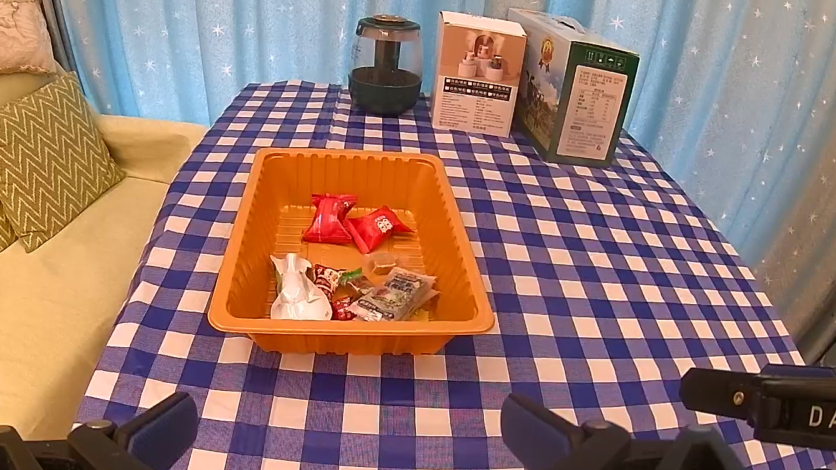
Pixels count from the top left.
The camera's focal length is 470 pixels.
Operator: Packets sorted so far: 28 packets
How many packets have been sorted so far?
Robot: 28 packets
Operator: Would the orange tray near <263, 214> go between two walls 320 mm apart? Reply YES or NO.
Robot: YES
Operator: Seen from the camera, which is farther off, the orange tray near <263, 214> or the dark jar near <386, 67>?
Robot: the dark jar
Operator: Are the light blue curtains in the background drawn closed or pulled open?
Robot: The curtains are drawn closed.
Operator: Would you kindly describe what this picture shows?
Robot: The picture shows a table with a checked cloth, holding an orange tray of small packets, two cartons and a dark-based transparent container, with a sofa to the left and starry blue curtains behind.
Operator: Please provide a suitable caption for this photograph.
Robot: An orange tray of small wrapped items rests on a blue and white checked tablecloth.
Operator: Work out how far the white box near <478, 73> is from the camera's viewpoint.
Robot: 666 mm
